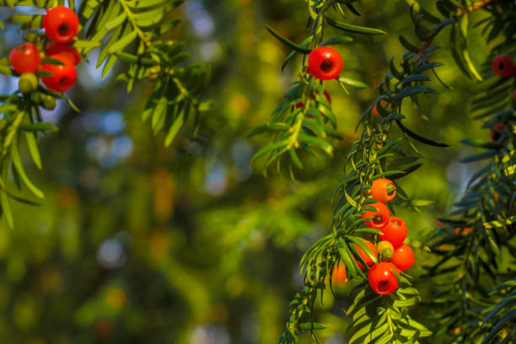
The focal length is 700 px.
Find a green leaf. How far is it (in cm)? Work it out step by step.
Position in the image: (23, 171)
Edges: (11, 144), (39, 197)
Span in pixels = √((39 − 11)² + (197 − 144)²) = 60 px
Physical span ≈ 1.8 cm
Distance = focal length × physical span / span in pixels = 700 × 1.8 / 60 = 21.0 cm
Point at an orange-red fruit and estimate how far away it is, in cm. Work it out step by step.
Position in the image: (60, 74)
Edges: (57, 91), (62, 56)
Span in pixels = √((62 − 57)² + (91 − 56)²) = 35 px
Physical span ≈ 1.1 cm
Distance = focal length × physical span / span in pixels = 700 × 1.1 / 35 = 22.0 cm
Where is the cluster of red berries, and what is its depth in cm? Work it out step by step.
Position in the image: (386, 244)
Edges: (380, 294), (386, 179)
Span in pixels = √((386 − 380)² + (294 − 179)²) = 115 px
Physical span ≈ 3.2 cm
Distance = focal length × physical span / span in pixels = 700 × 3.2 / 115 = 19.5 cm
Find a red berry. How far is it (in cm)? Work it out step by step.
Position in the image: (61, 24)
Edges: (52, 8), (69, 40)
Span in pixels = √((69 − 52)² + (40 − 8)²) = 36 px
Physical span ≈ 1.1 cm
Distance = focal length × physical span / span in pixels = 700 × 1.1 / 36 = 21.4 cm
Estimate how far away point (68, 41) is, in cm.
20.8
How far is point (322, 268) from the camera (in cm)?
19.8
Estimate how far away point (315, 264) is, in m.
0.197
